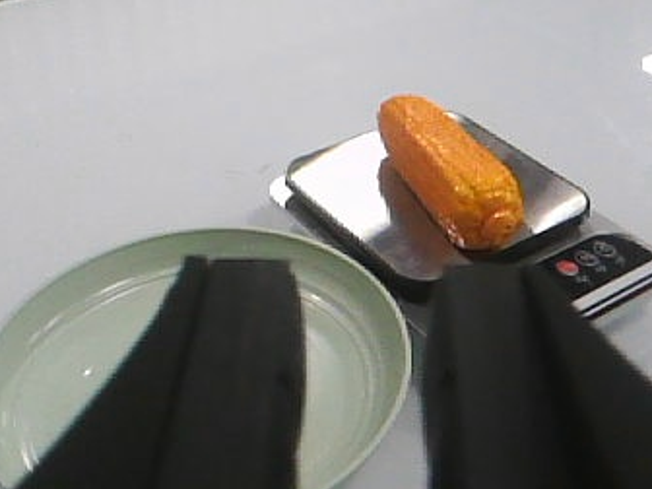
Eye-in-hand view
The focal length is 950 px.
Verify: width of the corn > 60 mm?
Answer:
No
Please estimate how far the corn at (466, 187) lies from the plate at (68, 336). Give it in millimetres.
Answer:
211 mm
